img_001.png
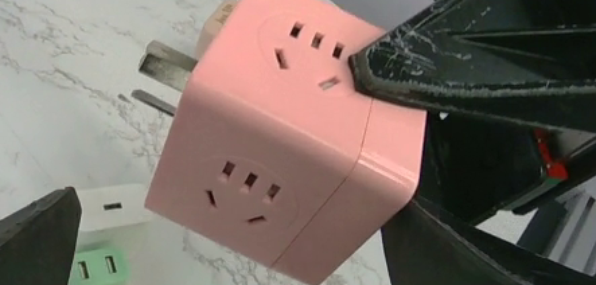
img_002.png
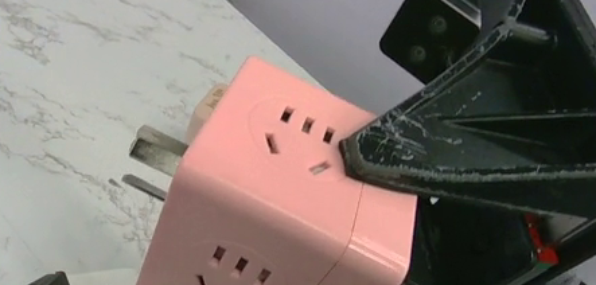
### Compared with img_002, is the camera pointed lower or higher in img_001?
lower

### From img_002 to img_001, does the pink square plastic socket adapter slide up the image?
yes

